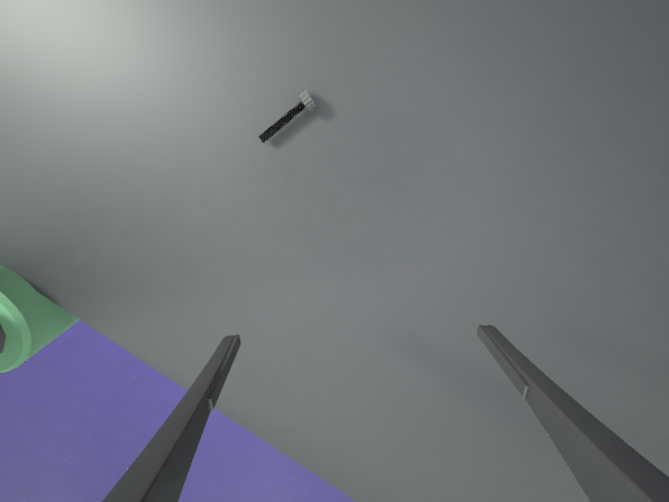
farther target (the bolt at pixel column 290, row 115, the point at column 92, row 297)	point at column 92, row 297
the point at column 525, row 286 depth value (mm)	220
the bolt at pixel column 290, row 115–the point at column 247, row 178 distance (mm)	47
